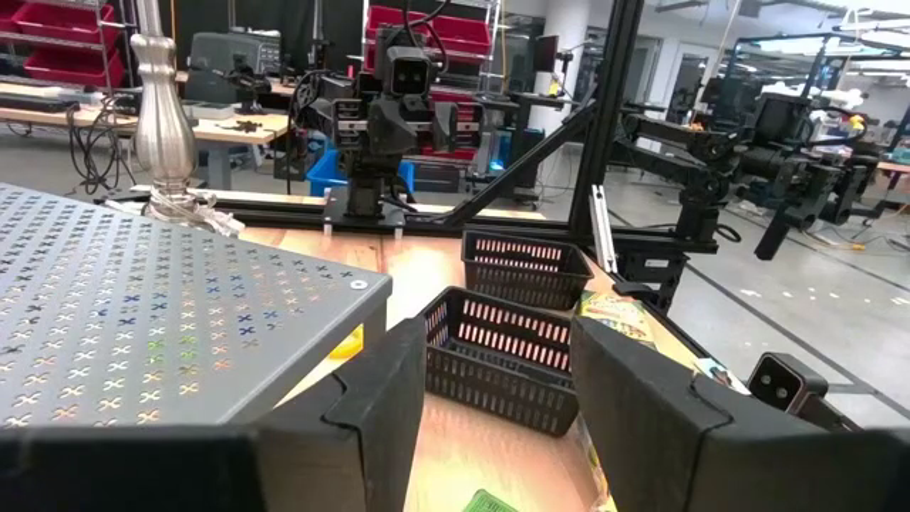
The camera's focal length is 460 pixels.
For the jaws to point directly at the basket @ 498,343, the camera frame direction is down.
